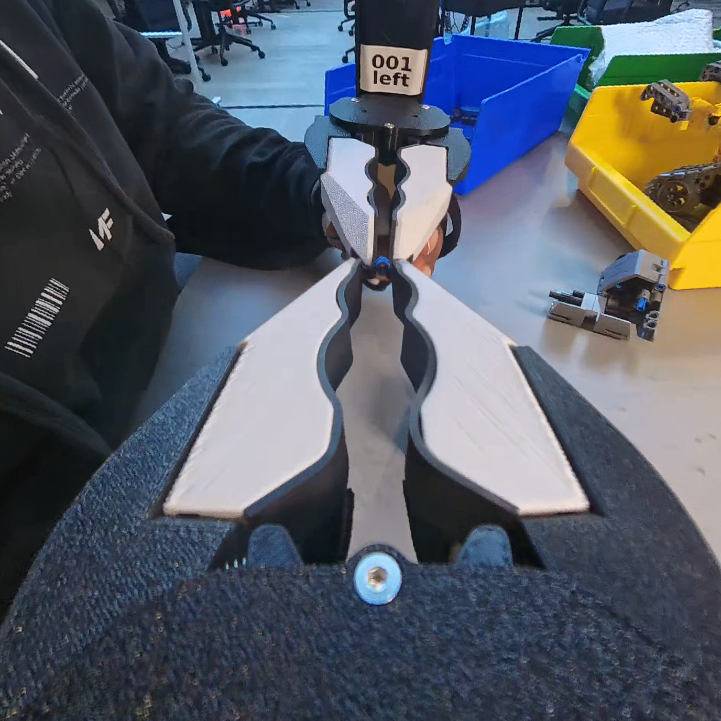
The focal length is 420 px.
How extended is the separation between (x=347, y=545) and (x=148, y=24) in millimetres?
3875

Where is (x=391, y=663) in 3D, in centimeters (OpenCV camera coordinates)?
(0.4, 3.1, 4.9)

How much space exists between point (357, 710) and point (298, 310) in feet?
0.256

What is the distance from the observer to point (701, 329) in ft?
0.966

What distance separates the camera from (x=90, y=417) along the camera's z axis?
0.240 meters

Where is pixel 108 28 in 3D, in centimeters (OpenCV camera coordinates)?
(-18.4, -24.6, 28.9)

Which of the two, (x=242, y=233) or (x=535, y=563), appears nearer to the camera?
(x=535, y=563)

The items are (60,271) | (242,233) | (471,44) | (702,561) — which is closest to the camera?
(702,561)

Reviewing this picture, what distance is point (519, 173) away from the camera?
1.564 ft

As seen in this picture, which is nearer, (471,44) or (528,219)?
(528,219)

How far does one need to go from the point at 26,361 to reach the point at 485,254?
32.8 cm

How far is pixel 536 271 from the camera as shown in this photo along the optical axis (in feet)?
1.147

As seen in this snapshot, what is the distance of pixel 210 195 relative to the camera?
14.19 inches

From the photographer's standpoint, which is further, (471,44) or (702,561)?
(471,44)

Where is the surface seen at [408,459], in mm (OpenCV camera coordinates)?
(9, 17, 81)

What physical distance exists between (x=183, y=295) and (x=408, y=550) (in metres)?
0.264

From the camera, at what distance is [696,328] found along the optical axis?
0.971ft

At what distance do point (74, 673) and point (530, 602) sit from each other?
50mm

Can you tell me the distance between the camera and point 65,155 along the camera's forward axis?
22.6 centimetres

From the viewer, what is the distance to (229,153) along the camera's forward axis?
1.124ft

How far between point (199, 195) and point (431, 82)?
42.9 cm

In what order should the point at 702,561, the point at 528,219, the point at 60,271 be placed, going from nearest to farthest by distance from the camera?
the point at 702,561 < the point at 60,271 < the point at 528,219

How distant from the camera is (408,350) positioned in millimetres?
111
